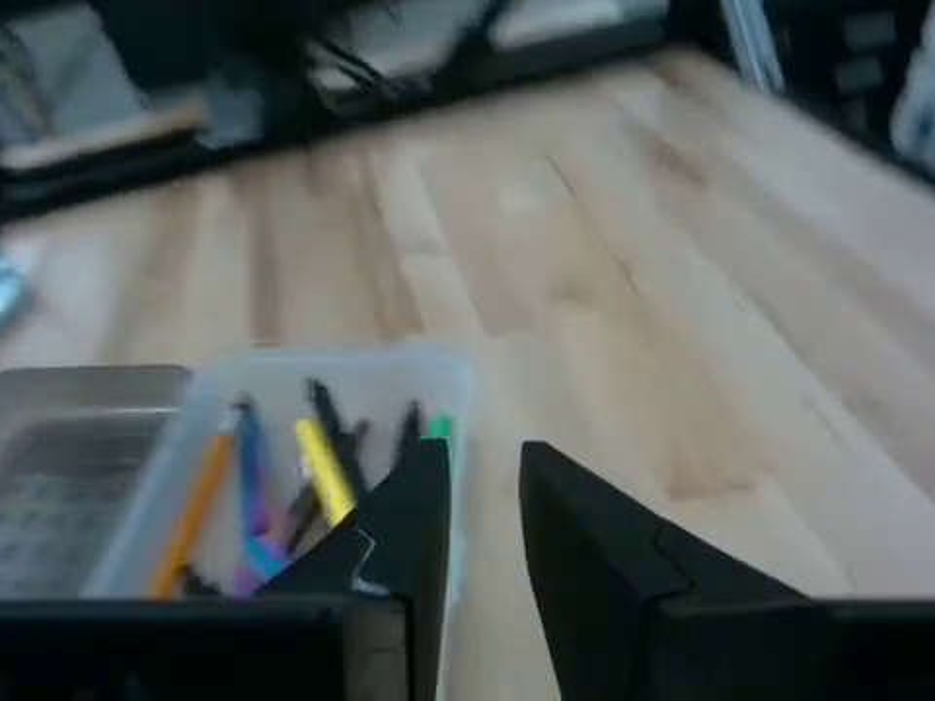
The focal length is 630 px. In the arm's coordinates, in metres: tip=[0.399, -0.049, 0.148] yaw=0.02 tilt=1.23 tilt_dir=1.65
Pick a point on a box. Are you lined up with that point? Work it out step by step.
Box: at (326, 367)
Spot straight below the gripper: below the image
Gap right in the image ≈ -0.093 m
Gap up in the image ≈ 0.200 m
Image right, in the arm's axes = (cos(yaw), sin(yaw)) = (cos(0.02), sin(0.02)) = (1.000, 0.020)
Image up, in the arm's axes = (-sin(yaw), cos(yaw)) = (-0.020, 1.000)
Move = gap right · image right + gap up · image up = -0.093 · (1.000, 0.020) + 0.200 · (-0.020, 1.000) = (-0.097, 0.198) m
Target = tip + move = (0.399, -0.049) + (-0.097, 0.198) = (0.302, 0.149) m
Length of the move = √((-0.097)² + 0.198²) = 0.220 m
Lined up (within 0.02 m)? 0.220 ≥ 0.02, so no
